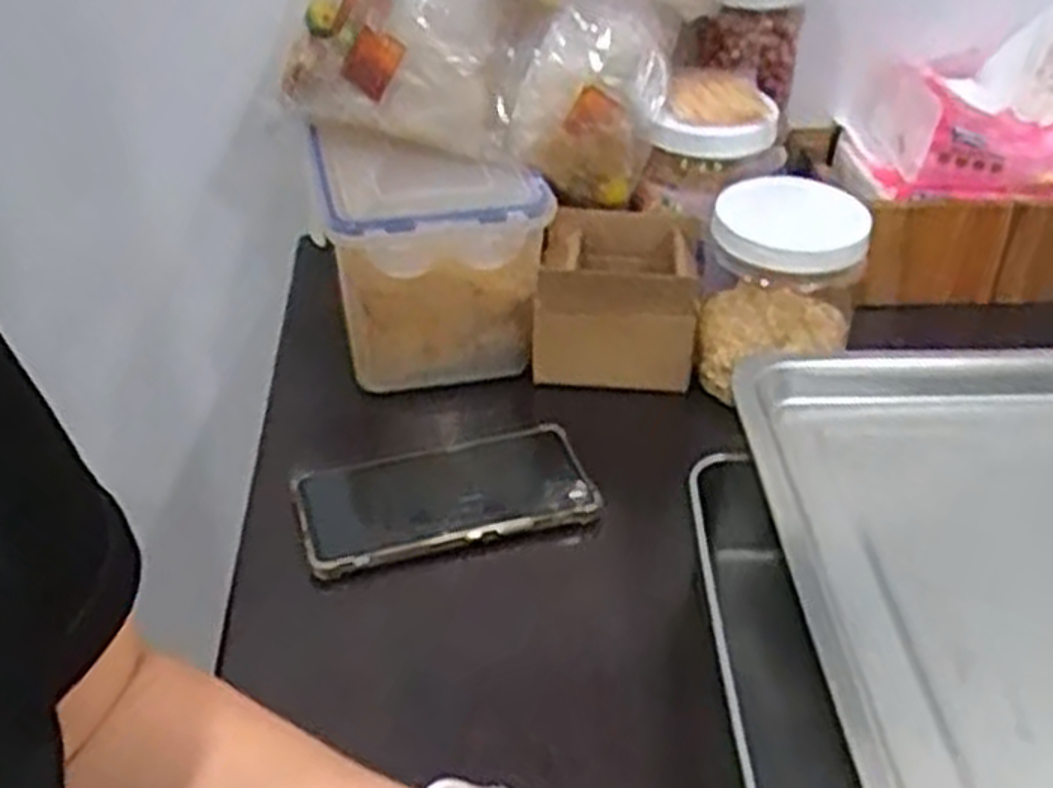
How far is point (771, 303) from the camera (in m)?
0.67
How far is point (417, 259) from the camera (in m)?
0.67
